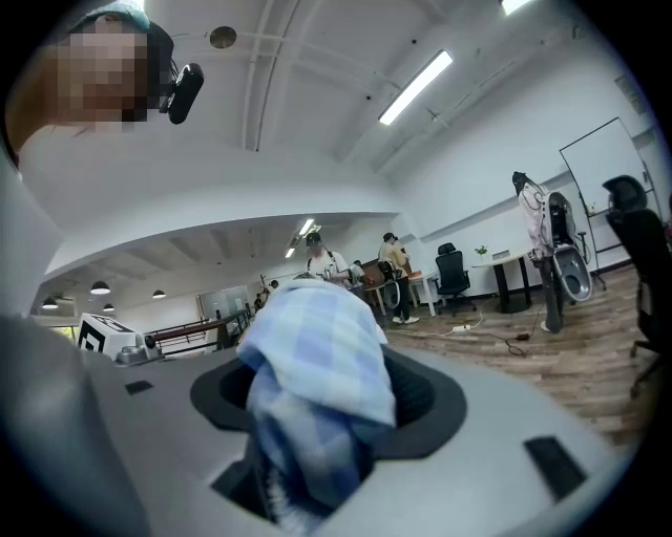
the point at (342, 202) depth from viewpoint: 2.304 meters
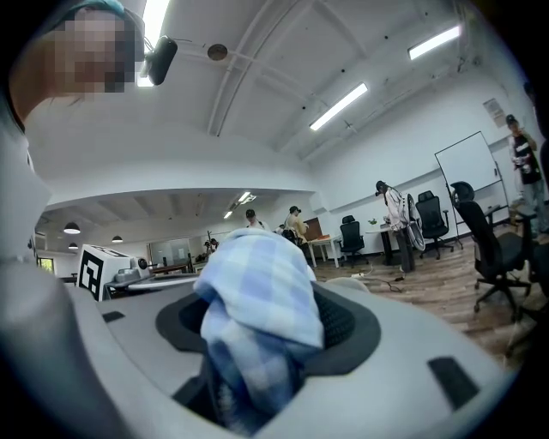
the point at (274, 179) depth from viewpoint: 2.637 meters
